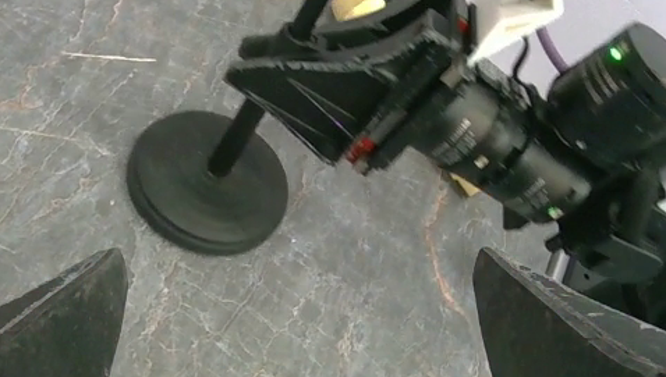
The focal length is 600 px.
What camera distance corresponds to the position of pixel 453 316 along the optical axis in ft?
1.540

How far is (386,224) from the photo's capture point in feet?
1.603

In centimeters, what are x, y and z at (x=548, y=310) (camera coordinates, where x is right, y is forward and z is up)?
(3.7, 10.7, -2.1)

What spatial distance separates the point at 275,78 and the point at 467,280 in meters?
0.261

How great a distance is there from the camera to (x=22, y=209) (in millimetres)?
354

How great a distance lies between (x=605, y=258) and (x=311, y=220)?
0.202 metres

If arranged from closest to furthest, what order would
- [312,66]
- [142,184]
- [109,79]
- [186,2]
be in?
[312,66] → [142,184] → [109,79] → [186,2]

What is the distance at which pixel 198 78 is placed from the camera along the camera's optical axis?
18.87 inches

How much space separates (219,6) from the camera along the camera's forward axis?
1.774 feet

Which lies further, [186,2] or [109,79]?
[186,2]

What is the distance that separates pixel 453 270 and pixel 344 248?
0.331 ft

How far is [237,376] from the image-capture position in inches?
14.25

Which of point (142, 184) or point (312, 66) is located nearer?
point (312, 66)

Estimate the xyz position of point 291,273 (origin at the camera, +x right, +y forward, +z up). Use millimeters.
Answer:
(-29, 421, -59)

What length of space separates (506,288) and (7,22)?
1.389 feet

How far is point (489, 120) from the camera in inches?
12.53

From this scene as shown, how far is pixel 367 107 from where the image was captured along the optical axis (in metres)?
0.318

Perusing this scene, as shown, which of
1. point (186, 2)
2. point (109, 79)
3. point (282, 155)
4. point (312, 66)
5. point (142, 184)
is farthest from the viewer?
point (186, 2)

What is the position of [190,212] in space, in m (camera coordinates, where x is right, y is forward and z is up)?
(-0.093, 0.389, -0.015)

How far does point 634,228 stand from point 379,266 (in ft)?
0.607

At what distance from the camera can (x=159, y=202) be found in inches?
15.05

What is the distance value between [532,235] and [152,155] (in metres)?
0.359
